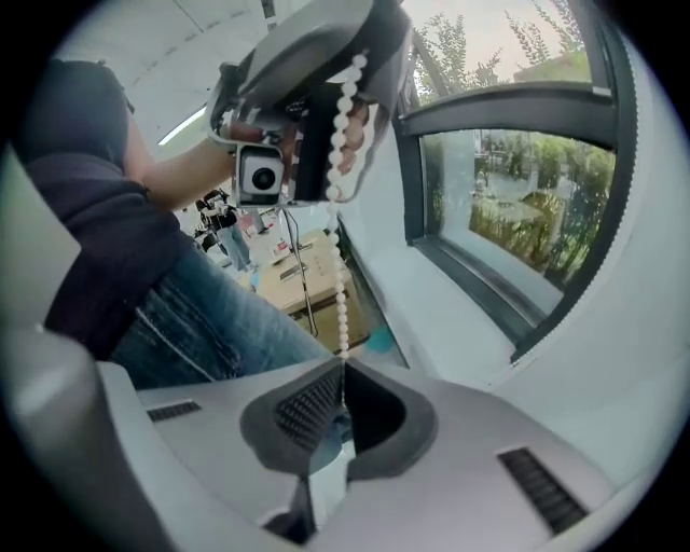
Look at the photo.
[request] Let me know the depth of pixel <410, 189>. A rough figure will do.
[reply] 71 centimeters
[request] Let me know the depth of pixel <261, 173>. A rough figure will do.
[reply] 10 centimeters
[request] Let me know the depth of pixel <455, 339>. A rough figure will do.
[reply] 46 centimeters
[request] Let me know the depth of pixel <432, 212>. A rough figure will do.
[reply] 80 centimeters
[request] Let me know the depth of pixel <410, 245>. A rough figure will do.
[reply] 90 centimeters
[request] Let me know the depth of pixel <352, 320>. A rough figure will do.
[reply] 87 centimeters
